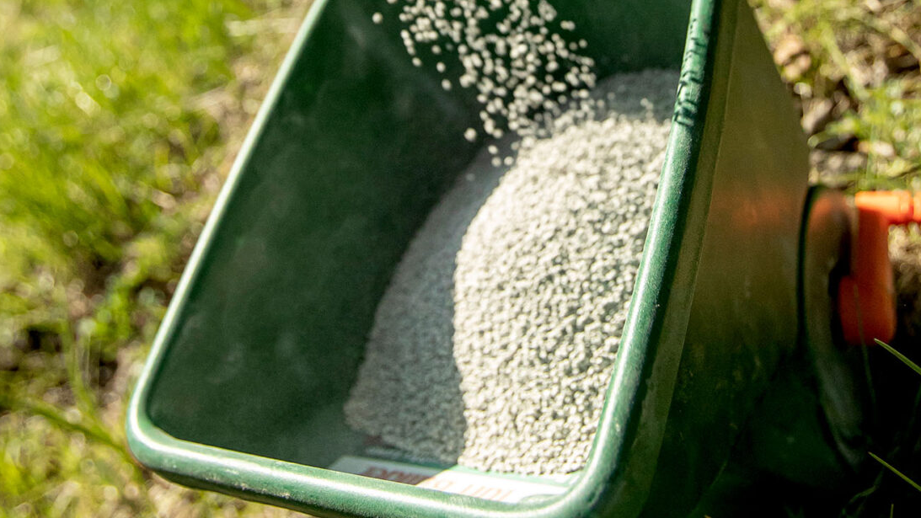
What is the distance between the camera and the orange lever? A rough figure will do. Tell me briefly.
About 54 cm.
